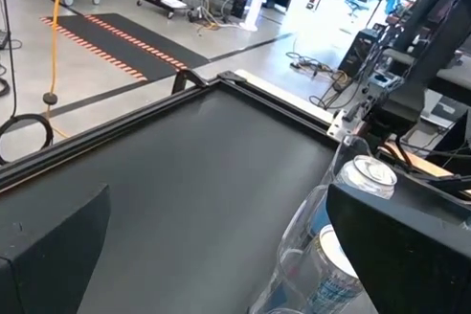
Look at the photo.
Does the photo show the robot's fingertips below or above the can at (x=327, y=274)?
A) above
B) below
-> A
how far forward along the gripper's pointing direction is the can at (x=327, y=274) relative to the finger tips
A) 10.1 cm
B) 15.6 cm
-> A
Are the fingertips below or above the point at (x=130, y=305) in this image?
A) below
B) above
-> B
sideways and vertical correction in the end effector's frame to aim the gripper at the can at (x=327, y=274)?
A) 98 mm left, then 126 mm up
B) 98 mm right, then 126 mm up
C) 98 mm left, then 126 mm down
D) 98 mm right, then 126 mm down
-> D
